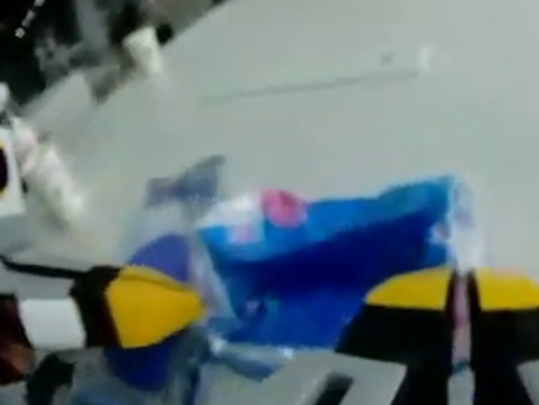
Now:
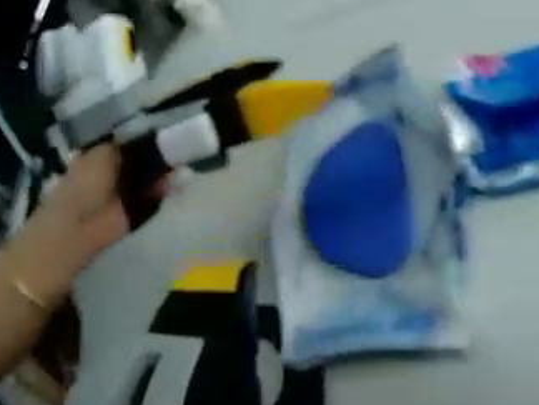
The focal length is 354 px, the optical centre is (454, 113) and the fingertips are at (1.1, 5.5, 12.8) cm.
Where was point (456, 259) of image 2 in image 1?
out of view
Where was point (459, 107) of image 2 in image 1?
[211, 260]
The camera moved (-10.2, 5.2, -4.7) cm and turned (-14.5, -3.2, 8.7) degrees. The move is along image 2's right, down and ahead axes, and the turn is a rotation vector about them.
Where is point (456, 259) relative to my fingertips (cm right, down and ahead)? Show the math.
Match in image 1: out of view, so can't triangulate
Depth by eye ~ 17.4 cm
Right of the camera ~ 0.1 cm
Down from the camera ~ 7.6 cm
From the fingertips = (right, down, depth) - fingertips = (0.1, 7.6, 17.4) - (1.1, 5.5, 12.8) = (-1.0, 2.1, 4.6) cm
Between the fingers? no
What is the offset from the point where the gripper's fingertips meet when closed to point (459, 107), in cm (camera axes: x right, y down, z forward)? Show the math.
Match in image 1: (211, 260)
Lens distortion: too large to triangulate
Depth by eye ~ 20.2 cm
Right of the camera = (x - centre x) * depth / focal length = (459 - 454) * 20.2 / 354 = 0.3 cm
Down from the camera = (y - centre y) * depth / focal length = (107 - 113) * 20.2 / 354 = -0.3 cm
From the fingertips = (right, down, depth) - fingertips = (0.3, -0.3, 20.2) - (1.1, 5.5, 12.8) = (-0.8, -5.8, 7.4) cm
Between the fingers? no
